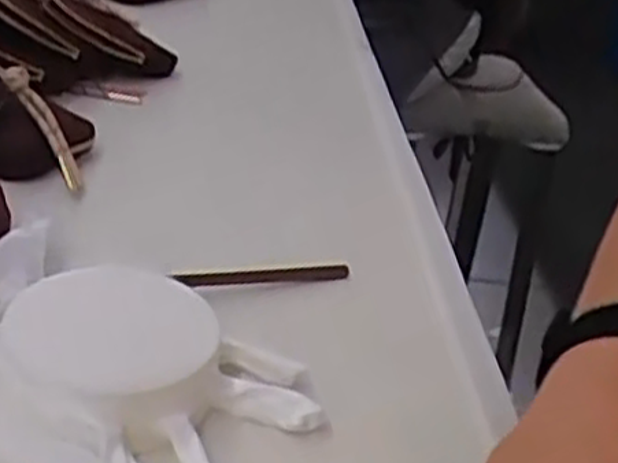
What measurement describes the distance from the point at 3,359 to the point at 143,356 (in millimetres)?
62

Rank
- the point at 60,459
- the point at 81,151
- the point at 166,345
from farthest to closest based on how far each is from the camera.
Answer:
1. the point at 81,151
2. the point at 166,345
3. the point at 60,459

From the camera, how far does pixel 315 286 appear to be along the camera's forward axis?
1.738 feet

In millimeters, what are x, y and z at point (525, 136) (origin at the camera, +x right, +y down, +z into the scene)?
(314, -139, 1432)

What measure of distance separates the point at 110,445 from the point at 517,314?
123.3 cm

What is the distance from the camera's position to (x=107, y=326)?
411mm

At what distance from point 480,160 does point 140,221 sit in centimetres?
96.5

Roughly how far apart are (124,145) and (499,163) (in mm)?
996

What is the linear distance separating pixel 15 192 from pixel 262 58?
0.359m

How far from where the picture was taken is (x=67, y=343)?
403 mm

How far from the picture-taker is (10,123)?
57.5cm

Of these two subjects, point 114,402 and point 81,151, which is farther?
point 81,151

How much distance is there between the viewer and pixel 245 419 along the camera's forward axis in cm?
42.3

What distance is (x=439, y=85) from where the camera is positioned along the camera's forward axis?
1387 millimetres

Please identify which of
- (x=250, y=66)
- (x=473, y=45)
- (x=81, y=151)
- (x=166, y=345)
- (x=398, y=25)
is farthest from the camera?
(x=473, y=45)

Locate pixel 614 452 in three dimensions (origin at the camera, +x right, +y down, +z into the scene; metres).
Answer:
(0.087, 0.063, 0.284)

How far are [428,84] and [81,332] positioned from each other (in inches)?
40.36

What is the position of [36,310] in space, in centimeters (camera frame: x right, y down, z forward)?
(-12.0, 3.5, 41.9)

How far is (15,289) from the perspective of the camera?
438 mm

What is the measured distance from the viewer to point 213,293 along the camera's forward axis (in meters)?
0.500

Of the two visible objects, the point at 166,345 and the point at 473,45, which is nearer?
the point at 166,345

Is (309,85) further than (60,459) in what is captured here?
Yes

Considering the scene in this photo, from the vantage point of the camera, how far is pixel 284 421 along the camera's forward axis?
1.364 ft
